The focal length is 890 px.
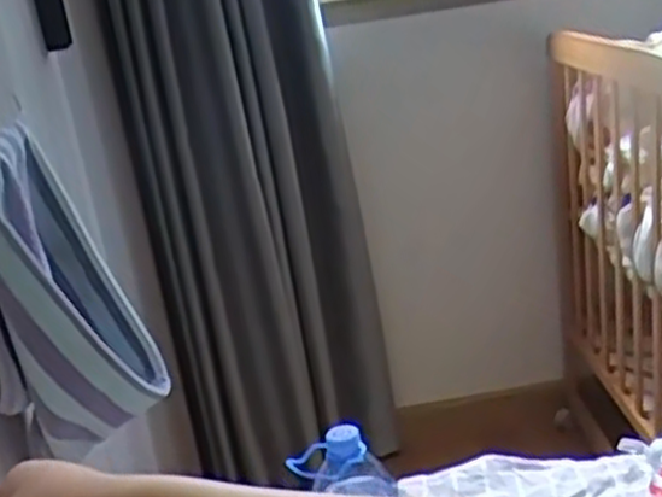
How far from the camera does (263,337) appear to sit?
1.78 meters

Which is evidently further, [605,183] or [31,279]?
[605,183]

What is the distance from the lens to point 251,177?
168.5cm

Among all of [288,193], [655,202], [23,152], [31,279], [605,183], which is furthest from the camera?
[288,193]

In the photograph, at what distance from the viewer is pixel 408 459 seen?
83.22 inches

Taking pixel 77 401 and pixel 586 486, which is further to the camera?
pixel 586 486

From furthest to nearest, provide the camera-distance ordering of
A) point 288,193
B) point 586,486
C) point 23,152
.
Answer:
point 288,193 → point 586,486 → point 23,152

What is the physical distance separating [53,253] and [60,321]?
18.3cm

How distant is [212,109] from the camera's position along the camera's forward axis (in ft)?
5.37

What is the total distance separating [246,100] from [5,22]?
2.041 ft

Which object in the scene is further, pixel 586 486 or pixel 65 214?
pixel 586 486

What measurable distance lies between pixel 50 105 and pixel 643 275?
0.92m

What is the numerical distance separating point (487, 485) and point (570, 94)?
0.87m

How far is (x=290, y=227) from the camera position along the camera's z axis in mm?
1745

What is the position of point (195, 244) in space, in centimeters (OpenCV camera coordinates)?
(-25.7, -0.8, 170.6)

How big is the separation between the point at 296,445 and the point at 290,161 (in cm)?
59.2

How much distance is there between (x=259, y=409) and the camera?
181.1 centimetres

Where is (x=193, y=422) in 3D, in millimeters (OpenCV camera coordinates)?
(-275, 349, 1792)

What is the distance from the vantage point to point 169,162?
166.5 centimetres

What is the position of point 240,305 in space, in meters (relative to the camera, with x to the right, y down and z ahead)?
(-0.178, 0.113, 1.761)

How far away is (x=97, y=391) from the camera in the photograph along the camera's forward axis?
2.790ft

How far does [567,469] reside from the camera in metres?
1.15

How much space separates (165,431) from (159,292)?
27.5 cm
